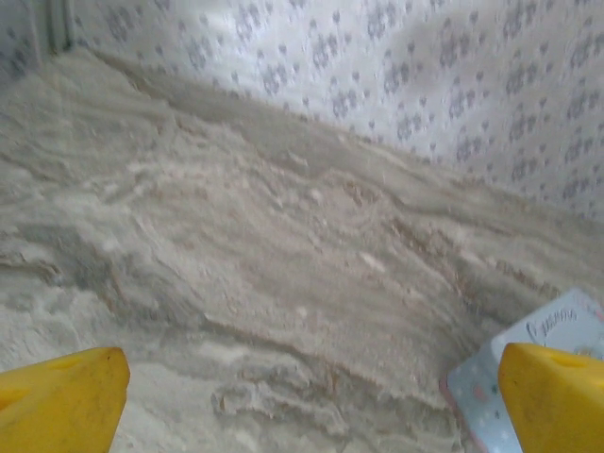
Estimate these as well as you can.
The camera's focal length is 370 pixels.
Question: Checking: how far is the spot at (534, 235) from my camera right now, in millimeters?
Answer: 575 mm from the camera.

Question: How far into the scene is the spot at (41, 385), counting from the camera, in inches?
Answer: Around 2.7 in.

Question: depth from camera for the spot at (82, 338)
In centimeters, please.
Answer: Close to 26.0 cm.

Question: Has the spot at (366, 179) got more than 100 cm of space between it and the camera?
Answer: No.

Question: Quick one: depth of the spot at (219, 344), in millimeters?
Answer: About 290 mm.

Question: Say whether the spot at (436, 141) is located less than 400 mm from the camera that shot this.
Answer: No.

